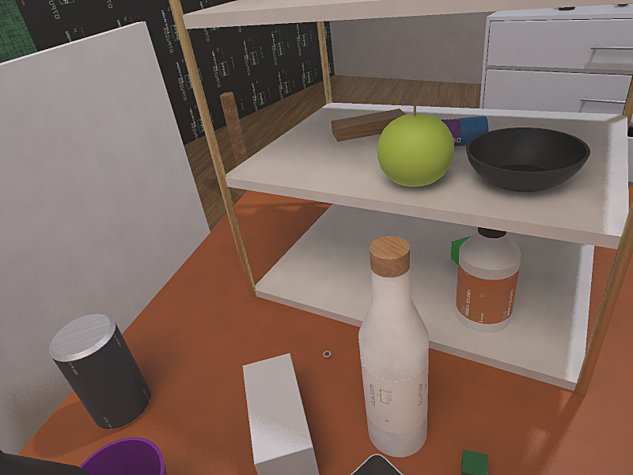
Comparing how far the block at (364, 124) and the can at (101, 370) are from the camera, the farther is the block.
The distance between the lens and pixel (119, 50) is 83 cm.
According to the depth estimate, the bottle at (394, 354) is 36 cm from the camera.
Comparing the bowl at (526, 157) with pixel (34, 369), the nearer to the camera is the bowl at (526, 157).
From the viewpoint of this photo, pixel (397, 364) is 36 cm away.
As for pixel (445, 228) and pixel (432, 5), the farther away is pixel (445, 228).
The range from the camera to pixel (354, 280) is 65 cm.
